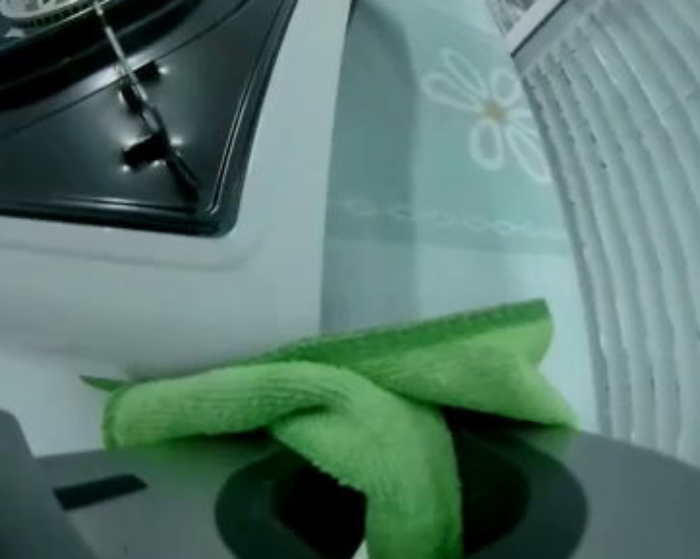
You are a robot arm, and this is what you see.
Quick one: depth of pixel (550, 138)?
Estimated at 239 millimetres.
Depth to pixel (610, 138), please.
Pixel (610, 138) sits about 175 millimetres away.
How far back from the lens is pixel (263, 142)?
74 millimetres.
